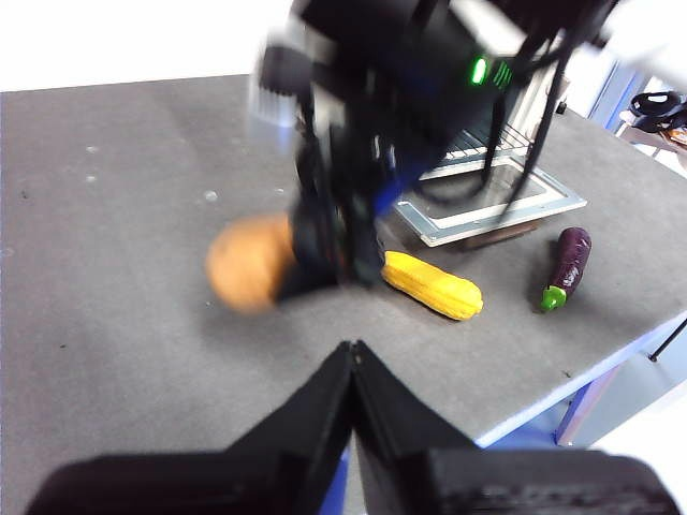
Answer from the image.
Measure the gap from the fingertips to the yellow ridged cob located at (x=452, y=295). 0.418 m
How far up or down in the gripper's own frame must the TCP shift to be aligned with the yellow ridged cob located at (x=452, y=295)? down by 0.152 m
